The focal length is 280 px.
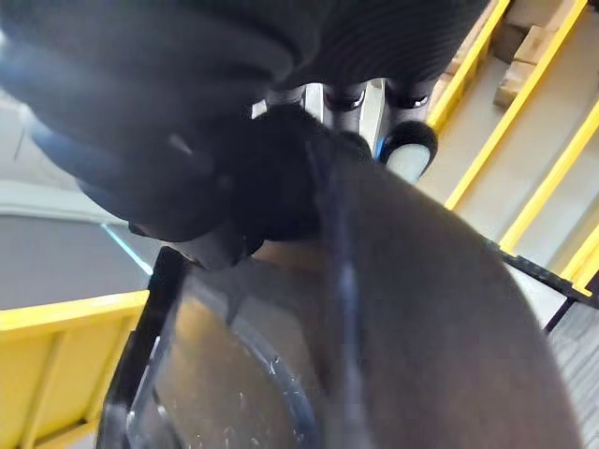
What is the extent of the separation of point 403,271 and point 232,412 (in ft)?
0.245

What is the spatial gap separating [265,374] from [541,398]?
2.05 inches

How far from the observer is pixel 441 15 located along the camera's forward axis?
0.056 metres

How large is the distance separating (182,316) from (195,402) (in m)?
0.028

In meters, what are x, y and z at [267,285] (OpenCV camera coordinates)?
(-0.006, 0.012, 0.069)

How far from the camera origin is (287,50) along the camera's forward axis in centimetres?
3.9

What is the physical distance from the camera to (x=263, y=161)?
5.7 cm

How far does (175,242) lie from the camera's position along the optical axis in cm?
6.2

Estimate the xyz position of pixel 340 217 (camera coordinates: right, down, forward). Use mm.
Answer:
(9, -3, 52)

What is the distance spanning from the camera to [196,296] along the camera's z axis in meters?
0.086

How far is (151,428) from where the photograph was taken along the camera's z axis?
130 millimetres

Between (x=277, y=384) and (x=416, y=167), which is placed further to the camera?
(x=416, y=167)

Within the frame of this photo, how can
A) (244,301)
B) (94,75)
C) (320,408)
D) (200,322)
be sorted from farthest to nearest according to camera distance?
(200,322)
(244,301)
(320,408)
(94,75)

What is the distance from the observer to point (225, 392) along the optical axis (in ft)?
0.293

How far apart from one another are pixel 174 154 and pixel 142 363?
0.436 feet

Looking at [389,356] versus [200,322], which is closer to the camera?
[389,356]

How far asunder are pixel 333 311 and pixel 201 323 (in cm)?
7.5

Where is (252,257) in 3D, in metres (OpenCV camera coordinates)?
(-0.010, 0.006, 0.074)

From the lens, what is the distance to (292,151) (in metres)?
0.056

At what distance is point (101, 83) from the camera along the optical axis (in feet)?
0.106

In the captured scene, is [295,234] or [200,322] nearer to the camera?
[295,234]

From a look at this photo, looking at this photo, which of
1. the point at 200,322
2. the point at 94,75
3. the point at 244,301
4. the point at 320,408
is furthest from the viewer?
the point at 200,322

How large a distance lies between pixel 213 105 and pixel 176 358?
0.116 m
